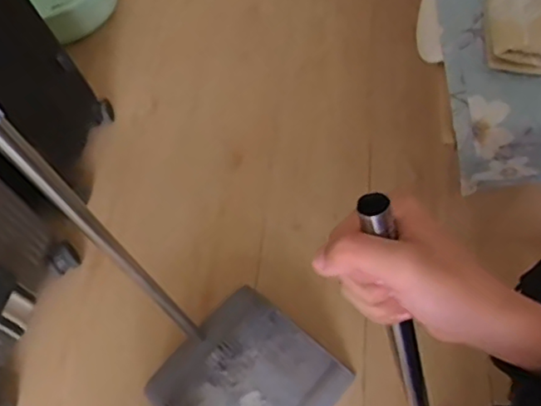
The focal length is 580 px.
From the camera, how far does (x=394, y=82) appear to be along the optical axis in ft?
4.181

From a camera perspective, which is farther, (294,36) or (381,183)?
(294,36)

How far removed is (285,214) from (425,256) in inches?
33.98

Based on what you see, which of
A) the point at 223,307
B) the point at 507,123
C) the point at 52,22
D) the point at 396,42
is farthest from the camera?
the point at 52,22

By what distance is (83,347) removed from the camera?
1054mm

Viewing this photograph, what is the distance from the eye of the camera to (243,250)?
114.3 cm

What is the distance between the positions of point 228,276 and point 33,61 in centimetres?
51.8

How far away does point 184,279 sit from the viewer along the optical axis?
1.129 meters

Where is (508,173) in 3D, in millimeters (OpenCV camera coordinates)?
(353, -42, 826)

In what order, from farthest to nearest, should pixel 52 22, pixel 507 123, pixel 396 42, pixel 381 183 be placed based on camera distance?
pixel 52 22 > pixel 396 42 > pixel 381 183 > pixel 507 123

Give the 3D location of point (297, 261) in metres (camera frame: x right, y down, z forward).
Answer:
(0.055, 0.106, 1.121)

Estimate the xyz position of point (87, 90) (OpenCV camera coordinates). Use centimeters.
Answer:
(-37.1, -23.7, 123.7)

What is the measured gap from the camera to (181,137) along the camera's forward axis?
1285 millimetres

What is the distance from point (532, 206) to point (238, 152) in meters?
0.599

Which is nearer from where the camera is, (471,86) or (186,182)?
(471,86)

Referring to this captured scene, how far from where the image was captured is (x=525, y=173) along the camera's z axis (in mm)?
823

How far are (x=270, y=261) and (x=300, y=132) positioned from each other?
304mm

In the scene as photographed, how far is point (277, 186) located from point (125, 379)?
0.431 metres

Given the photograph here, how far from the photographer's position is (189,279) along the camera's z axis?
112.9 centimetres

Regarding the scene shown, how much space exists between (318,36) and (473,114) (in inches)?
29.67

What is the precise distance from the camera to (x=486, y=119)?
75.3cm

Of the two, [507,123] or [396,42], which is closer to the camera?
[507,123]

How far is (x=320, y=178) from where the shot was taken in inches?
47.57
